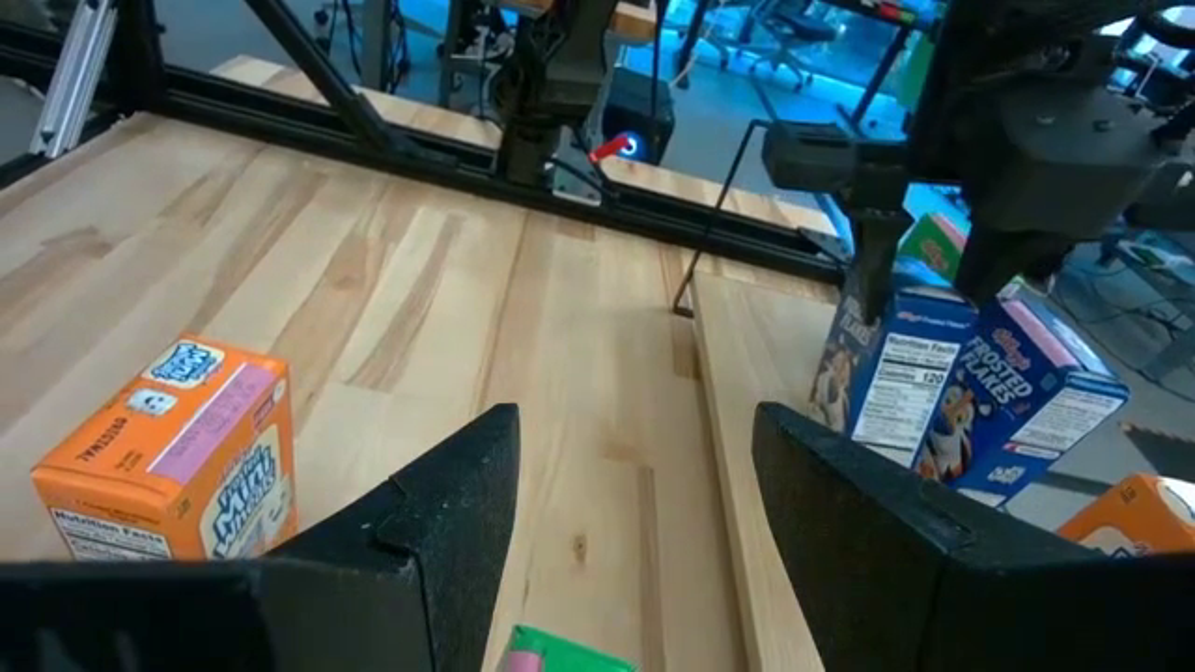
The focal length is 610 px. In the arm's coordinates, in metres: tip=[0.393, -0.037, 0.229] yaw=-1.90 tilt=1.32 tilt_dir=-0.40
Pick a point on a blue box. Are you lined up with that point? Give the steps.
Blue box: pixel (885, 364)
Where the gripper would land if it went straight down: below the image
Error right in the image ≈ 0.163 m
Error up in the image ≈ 0.163 m
Image right, in the arm's axes = (cos(yaw), sin(yaw)) = (cos(-1.90), sin(-1.90)) = (-0.323, -0.946)
Image up, in the arm's axes = (-sin(yaw), cos(yaw)) = (0.946, -0.323)
Move = error right × image right + error up × image up = 0.163 × (-0.323, -0.946) + 0.163 × (0.946, -0.323) = (0.102, -0.207) m
New position = tip + move = (0.393, -0.037) + (0.102, -0.207) = (0.495, -0.244) m
Distance to move = √(0.102² + (-0.207)²) = 0.231 m
Lined up (within 0.02 m)? 0.231 ≥ 0.02, so no
